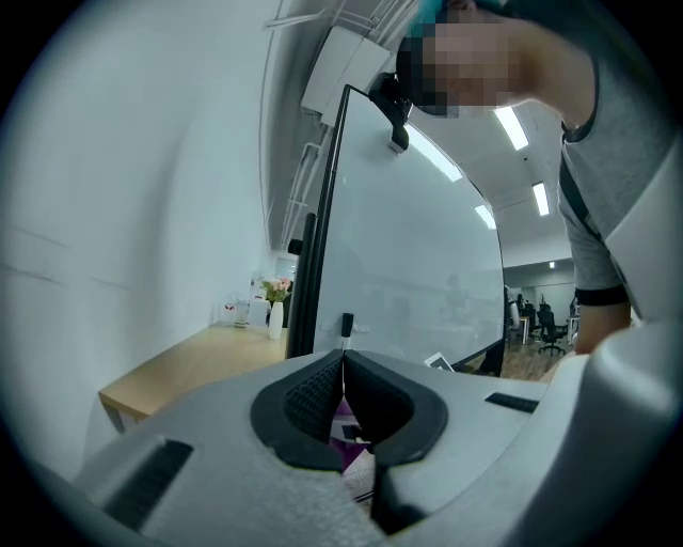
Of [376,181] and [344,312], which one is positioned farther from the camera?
[376,181]

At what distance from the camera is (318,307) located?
252 millimetres

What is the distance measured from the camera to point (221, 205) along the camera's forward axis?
717 millimetres

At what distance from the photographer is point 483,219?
67.2 cm

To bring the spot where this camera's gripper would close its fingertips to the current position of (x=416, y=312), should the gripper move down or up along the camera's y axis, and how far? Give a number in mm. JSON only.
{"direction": "down", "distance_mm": 46}

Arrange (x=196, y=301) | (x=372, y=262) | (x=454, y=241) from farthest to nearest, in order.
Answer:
(x=196, y=301)
(x=454, y=241)
(x=372, y=262)

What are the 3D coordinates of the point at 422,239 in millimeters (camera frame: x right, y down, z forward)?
(206, -80, 387)

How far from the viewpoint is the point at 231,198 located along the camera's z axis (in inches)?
32.53

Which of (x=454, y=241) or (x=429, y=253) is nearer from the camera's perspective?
(x=429, y=253)

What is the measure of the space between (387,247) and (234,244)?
3.938ft

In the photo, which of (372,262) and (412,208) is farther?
(412,208)

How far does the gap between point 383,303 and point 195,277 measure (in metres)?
0.781

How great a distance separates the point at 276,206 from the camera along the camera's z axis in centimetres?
336.6

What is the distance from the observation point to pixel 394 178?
364 mm

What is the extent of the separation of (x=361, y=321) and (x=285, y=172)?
3.310 meters

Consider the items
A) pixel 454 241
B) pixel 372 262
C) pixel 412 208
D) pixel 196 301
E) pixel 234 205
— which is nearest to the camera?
pixel 372 262

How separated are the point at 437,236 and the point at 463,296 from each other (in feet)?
0.797

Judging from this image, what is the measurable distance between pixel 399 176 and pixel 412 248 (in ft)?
0.639

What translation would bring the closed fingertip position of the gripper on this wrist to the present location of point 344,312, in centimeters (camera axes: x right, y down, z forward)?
(-0.5, 1.9, 16.2)

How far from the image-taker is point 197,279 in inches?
23.32

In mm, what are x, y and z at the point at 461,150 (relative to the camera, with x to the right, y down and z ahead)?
(1977, -2004, 1926)

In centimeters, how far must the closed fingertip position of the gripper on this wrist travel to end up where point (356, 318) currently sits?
17.8

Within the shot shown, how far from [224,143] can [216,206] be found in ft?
1.012

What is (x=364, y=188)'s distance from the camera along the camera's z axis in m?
0.318

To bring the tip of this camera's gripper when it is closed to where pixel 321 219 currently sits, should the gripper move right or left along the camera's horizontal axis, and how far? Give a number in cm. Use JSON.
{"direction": "left", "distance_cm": 4.3}

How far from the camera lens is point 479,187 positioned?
102.21 inches

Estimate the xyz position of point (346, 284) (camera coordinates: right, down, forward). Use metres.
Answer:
(0.007, 0.024, 0.280)
